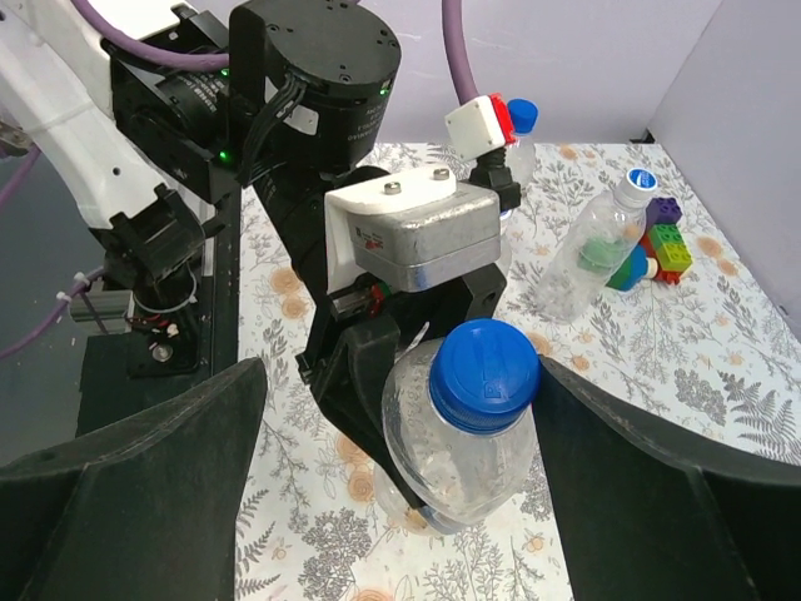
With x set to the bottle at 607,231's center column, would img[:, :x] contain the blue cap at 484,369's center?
Yes.
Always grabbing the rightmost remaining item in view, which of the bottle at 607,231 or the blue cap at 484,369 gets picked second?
The blue cap.
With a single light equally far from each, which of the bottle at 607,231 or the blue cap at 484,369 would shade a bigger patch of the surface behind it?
The bottle.
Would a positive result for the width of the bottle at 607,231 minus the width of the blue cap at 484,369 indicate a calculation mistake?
No.
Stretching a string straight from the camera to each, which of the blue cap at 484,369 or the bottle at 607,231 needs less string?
The blue cap.
